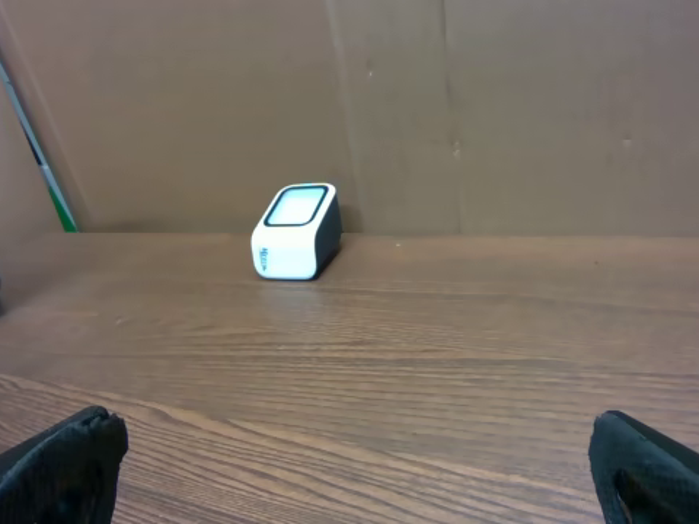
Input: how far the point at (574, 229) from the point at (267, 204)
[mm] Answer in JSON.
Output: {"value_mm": 455}
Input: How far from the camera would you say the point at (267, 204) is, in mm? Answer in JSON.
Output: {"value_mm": 764}
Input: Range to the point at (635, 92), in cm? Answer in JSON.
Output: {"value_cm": 48.5}
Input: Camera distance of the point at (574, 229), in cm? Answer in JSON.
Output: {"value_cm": 57.5}
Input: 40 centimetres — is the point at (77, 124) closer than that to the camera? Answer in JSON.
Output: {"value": false}
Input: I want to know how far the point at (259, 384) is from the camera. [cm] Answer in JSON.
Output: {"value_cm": 41.8}
